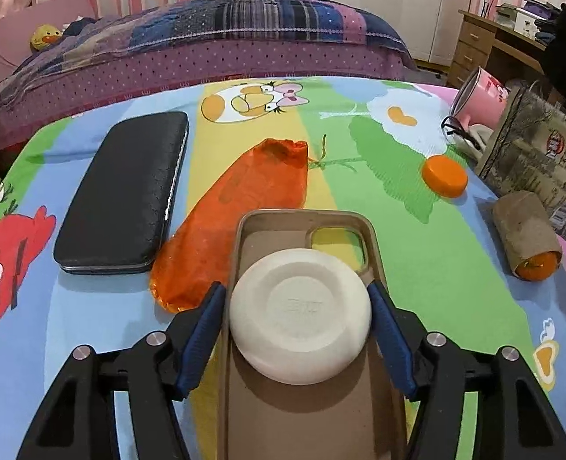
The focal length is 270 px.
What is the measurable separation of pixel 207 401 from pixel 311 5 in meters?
1.109

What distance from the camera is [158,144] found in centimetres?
18.6

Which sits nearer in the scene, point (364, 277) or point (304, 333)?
point (304, 333)

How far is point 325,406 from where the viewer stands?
96 mm

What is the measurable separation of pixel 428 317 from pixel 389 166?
123 mm

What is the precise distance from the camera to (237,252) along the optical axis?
0.136 meters

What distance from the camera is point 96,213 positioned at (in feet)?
0.476

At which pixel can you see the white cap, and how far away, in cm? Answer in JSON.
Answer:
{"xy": [300, 319], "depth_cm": 10.0}

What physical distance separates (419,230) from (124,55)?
102.1cm

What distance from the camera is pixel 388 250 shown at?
0.149 meters

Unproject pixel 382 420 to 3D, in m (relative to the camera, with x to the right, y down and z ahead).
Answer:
(0.041, 0.082, 0.090)

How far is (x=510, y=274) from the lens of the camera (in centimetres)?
13.5

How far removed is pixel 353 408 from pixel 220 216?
4.66 inches

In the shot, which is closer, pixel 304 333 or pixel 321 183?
pixel 304 333

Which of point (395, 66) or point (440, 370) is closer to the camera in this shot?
point (440, 370)

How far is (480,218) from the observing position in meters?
0.166

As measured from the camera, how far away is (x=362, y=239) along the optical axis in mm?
152

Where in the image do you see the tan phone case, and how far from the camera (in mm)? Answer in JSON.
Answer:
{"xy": [304, 432], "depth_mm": 89}

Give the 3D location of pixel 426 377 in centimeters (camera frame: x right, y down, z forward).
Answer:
(4.0, 4.2, 6.1)
